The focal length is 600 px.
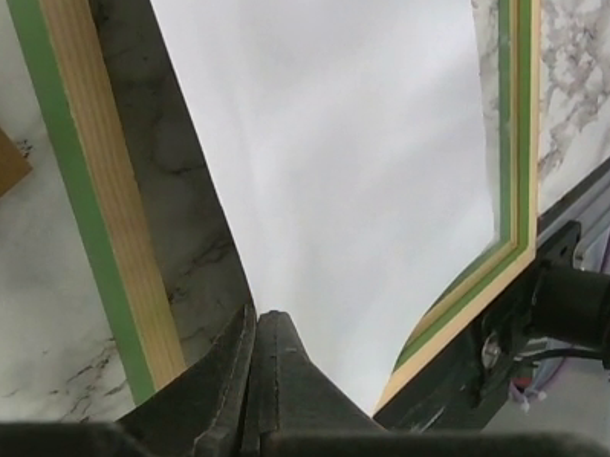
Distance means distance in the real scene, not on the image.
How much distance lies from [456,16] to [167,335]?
0.26 m

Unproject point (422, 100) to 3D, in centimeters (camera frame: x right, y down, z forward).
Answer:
(6.7, -7.3, 34.5)

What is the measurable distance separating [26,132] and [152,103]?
0.05 m

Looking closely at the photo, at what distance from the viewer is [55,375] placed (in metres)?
0.20

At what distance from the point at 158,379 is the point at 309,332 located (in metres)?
0.09

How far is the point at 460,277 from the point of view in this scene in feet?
1.35

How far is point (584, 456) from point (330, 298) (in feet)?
0.87

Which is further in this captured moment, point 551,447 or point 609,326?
point 609,326

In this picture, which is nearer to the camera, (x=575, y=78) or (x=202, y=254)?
(x=202, y=254)

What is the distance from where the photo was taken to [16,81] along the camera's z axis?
0.589 ft

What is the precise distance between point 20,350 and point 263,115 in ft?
0.42

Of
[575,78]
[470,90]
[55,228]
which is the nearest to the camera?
[55,228]

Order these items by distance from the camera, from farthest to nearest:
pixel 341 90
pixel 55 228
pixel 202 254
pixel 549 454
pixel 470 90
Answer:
pixel 470 90
pixel 341 90
pixel 202 254
pixel 55 228
pixel 549 454

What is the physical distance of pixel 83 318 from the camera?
0.683 feet

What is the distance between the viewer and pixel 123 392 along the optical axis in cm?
22.6

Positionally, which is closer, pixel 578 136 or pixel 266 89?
pixel 266 89

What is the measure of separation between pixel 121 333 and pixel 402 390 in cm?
23.2

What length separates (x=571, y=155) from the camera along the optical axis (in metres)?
0.55

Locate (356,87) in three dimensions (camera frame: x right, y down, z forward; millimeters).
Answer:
(25, -69, 297)

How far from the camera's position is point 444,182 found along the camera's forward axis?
378 mm

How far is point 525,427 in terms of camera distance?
56.4cm

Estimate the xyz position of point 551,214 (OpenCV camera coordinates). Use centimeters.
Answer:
(21.7, -1.2, 53.4)

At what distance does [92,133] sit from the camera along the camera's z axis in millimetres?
180
